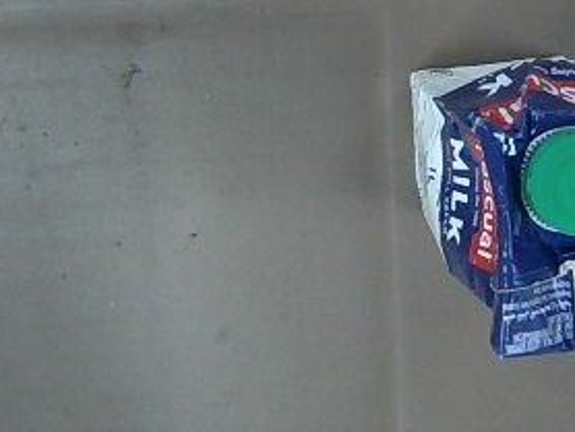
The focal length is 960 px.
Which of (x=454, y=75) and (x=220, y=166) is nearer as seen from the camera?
(x=454, y=75)

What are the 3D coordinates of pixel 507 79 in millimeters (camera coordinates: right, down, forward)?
(75, -46, 320)

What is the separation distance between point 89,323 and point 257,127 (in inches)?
5.08

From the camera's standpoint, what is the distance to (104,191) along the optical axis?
18.55 inches

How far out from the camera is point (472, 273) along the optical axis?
0.329 metres

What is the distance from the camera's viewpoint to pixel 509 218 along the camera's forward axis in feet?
0.905

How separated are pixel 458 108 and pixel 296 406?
22.3cm

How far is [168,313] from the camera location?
0.483 m

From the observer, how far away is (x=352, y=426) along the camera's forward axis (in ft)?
1.612

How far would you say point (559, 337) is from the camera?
283 millimetres

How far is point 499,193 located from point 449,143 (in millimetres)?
71

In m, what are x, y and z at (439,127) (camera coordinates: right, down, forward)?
(0.057, -0.033, 0.356)

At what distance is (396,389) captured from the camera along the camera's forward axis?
486 mm

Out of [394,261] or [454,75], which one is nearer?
[454,75]

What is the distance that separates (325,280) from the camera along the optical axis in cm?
47.5

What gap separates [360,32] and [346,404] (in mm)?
186

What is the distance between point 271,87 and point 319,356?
136mm

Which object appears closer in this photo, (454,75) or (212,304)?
(454,75)

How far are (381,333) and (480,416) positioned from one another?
0.067 m

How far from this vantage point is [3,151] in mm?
469

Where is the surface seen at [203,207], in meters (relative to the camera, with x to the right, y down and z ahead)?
(-0.040, -0.004, 0.470)
